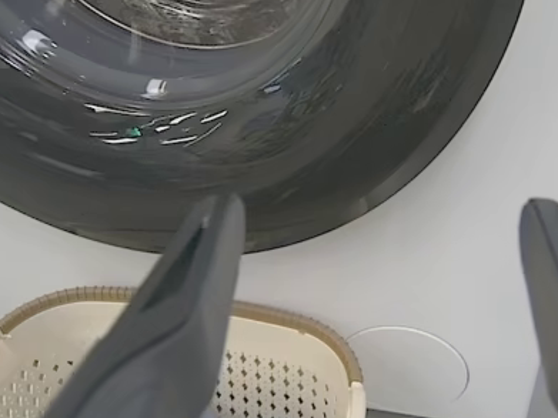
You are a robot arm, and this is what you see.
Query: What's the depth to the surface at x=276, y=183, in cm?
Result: ~43.2 centimeters
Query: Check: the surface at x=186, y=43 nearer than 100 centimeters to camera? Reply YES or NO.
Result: YES
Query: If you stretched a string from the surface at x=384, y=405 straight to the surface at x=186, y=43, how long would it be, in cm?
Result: ~34.1 centimeters
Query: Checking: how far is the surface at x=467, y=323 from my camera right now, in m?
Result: ~0.525 meters
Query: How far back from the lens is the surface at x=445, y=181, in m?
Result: ~0.447 meters
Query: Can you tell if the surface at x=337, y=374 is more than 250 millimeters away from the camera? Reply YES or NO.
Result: YES
